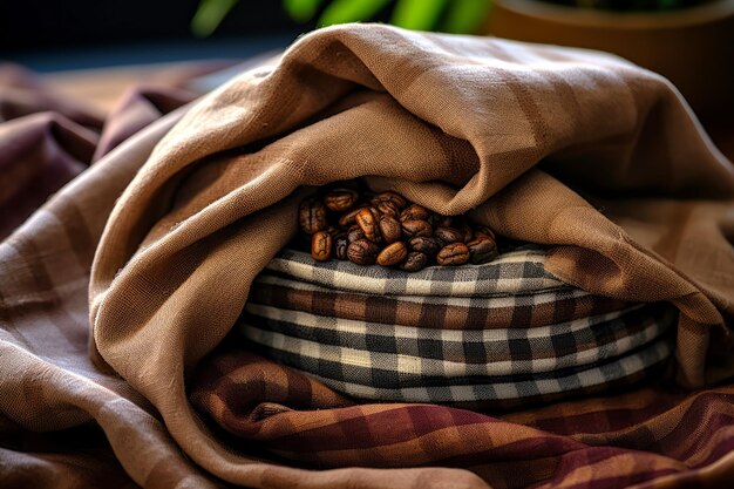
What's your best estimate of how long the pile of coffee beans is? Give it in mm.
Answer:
The longest side of the pile of coffee beans is approximately 87 mm.
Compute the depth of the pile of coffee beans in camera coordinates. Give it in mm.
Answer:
In camera coordinates, the pile of coffee beans has a depth of 646 mm.
